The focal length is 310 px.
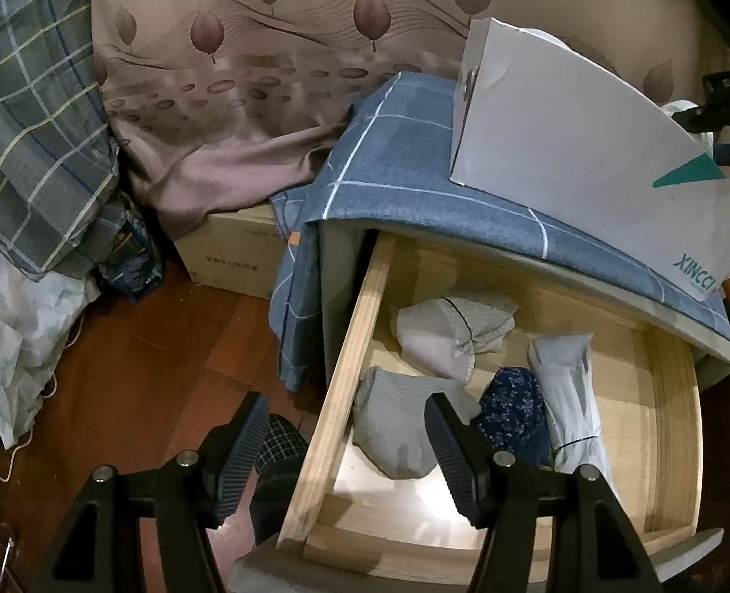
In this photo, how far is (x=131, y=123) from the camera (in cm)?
42.7

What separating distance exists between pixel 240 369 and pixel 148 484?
0.542 meters

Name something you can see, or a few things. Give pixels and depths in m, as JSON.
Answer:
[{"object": "open wooden drawer", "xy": [349, 348], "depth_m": 0.187}]

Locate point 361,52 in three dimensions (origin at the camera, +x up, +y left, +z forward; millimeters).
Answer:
(370, -2, 365)

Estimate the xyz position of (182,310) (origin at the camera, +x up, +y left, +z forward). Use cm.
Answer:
(-2.7, 41.4, 62.0)

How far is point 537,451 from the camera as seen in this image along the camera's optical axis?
0.197 metres

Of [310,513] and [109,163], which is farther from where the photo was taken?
[109,163]

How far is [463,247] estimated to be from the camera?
0.163 m

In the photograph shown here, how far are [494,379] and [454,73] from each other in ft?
1.465

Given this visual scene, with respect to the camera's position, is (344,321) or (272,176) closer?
(344,321)

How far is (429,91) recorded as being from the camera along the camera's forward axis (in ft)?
1.015

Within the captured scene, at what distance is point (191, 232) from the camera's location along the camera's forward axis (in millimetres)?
511

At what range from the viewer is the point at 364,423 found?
0.195m

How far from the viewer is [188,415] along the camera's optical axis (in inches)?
19.30

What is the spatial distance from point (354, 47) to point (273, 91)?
156 millimetres

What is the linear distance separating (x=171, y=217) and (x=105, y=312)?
37.5 centimetres

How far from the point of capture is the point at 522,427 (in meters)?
0.208

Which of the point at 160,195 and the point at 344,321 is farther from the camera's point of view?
the point at 160,195
